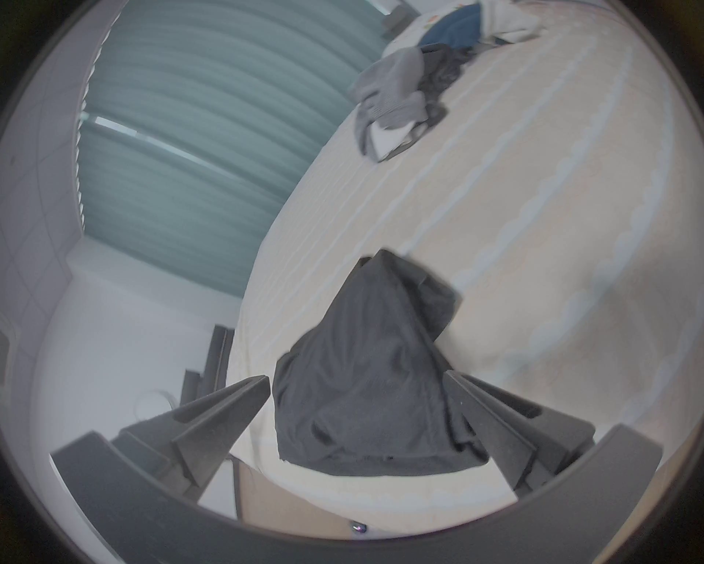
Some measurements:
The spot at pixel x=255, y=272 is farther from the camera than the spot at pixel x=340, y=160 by 0.615 m.
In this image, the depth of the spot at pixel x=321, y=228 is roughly 0.451 m.
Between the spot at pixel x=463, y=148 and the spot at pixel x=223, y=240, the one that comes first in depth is the spot at pixel x=463, y=148.
